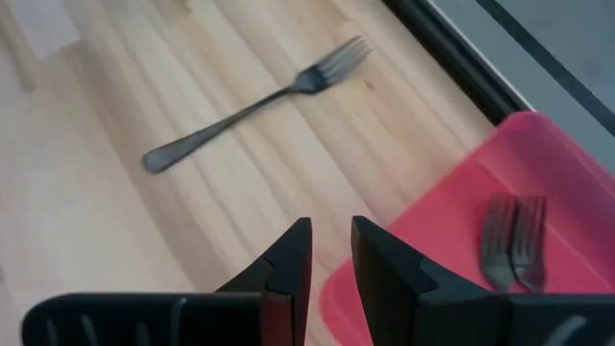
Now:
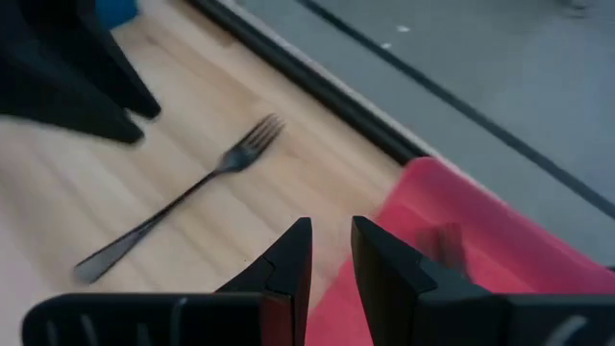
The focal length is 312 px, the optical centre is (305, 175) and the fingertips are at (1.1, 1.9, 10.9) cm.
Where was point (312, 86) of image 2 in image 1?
[411, 12]
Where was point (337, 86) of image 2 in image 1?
[443, 18]
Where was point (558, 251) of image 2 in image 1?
out of view
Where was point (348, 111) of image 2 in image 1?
[450, 51]
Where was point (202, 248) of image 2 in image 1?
[261, 165]
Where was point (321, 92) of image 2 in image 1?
[419, 20]
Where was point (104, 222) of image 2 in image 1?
[174, 119]
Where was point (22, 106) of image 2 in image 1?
out of view
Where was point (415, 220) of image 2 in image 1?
[493, 184]
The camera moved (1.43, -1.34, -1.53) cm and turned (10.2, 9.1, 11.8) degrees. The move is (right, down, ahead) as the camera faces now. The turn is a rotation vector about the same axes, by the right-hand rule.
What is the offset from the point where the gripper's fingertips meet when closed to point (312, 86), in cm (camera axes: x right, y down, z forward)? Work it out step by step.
Same point in image 1: (411, 12)
Lens distortion: small, but there's too little parallax to triangulate reliably
Depth ≈ 32.4 cm
Right of the camera = (x - centre x) · depth / focal length = (312 - 305) · 32.4 / 312 = 0.7 cm
Down from the camera = (y - centre y) · depth / focal length = (86 - 175) · 32.4 / 312 = -9.2 cm
Offset = (right, down, depth) - fingertips = (0.7, -9.2, 32.4) - (1.1, 1.9, 10.9) = (-0.4, -11.1, 21.5) cm
Would closing now pinch that exact spot? no
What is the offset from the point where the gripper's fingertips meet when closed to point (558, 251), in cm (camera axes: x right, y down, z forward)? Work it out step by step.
Same point in image 1: out of view, so can't triangulate
Depth ≈ 22.8 cm
Right of the camera ≈ 18.8 cm
Down from the camera ≈ 5.6 cm
Offset = (right, down, depth) - fingertips = (18.8, 5.6, 22.8) - (1.1, 1.9, 10.9) = (17.7, 3.7, 11.9) cm
Would closing now pinch that exact spot? no
